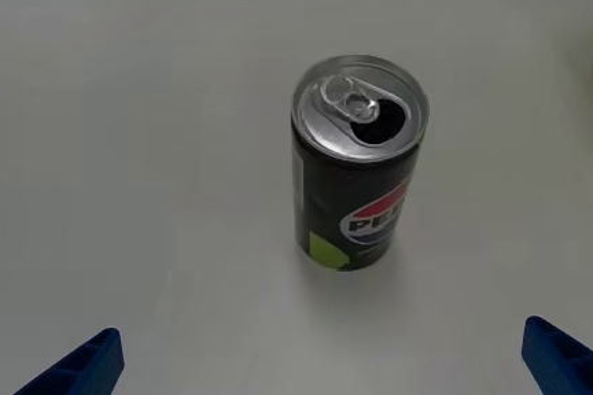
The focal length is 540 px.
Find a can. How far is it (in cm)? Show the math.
Pixel: (356, 137)
Opposite edges: (294, 162), (415, 162)
Apparent size = 415 - 294 = 121 px
Actual size ≈ 4.7 cm
Distance = focal length * actual size / apparent size = 540 * 4.7 / 121 = 21.0 cm
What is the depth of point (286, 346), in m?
0.249
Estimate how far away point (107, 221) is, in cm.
27.8
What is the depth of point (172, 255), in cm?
26.9
